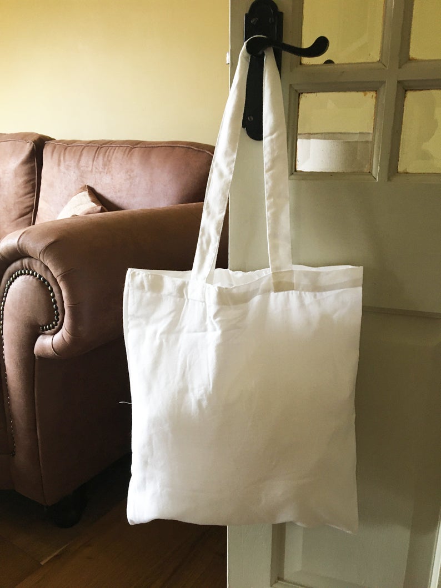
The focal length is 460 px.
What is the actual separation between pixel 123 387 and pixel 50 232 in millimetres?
457

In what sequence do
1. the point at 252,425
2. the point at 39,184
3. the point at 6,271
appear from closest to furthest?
the point at 252,425 < the point at 6,271 < the point at 39,184

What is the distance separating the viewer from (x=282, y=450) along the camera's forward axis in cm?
58

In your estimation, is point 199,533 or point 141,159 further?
point 141,159

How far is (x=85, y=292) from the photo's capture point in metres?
0.84

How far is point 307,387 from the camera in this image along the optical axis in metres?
0.57

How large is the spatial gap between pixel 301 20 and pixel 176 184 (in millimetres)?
855

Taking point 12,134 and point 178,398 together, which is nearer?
point 178,398

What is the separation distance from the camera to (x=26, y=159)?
1.77 metres

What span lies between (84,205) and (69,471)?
0.80 meters

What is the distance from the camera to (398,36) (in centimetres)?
55

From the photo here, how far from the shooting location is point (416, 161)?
0.59m

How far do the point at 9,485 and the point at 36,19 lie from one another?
1.92 m

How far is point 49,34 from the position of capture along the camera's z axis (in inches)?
78.7

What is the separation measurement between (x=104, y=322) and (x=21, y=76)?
5.82 ft

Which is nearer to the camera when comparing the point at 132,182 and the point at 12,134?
the point at 132,182

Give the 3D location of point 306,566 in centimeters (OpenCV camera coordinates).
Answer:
(14, 45, 76)

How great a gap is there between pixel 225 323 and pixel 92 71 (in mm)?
1751

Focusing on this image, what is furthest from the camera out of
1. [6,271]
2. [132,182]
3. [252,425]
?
[132,182]

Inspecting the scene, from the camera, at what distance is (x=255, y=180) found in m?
0.63

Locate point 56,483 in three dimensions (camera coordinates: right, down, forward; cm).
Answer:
(-35, 41, 99)

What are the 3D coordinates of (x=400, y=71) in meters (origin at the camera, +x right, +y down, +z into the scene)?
(0.22, -0.27, 0.56)

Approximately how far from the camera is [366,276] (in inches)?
24.8
